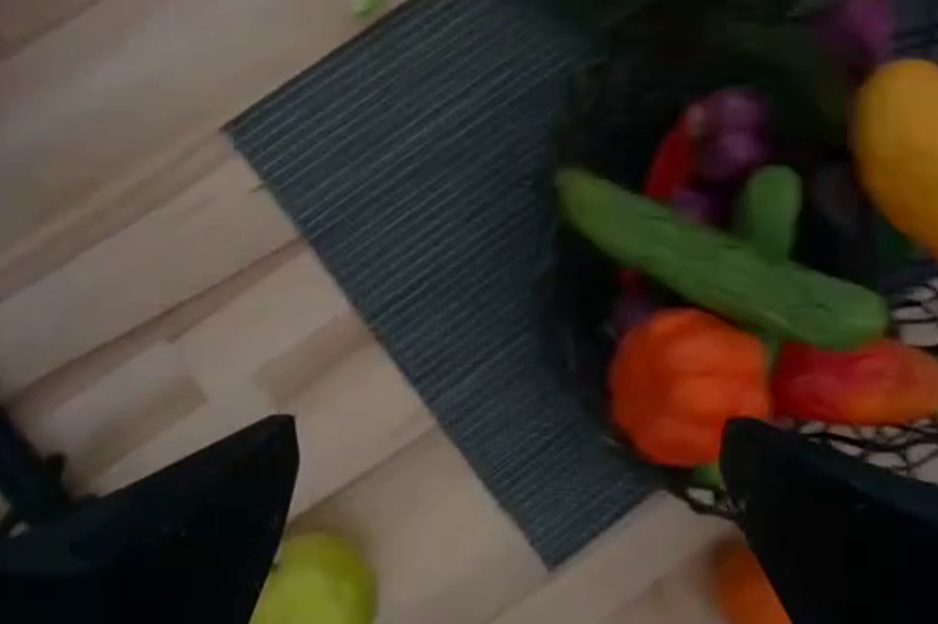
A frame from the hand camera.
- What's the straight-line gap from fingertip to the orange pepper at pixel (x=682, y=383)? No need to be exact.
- roughly 17 cm
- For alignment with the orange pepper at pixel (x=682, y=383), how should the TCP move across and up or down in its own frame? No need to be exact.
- 8 cm to the right, 5 cm down
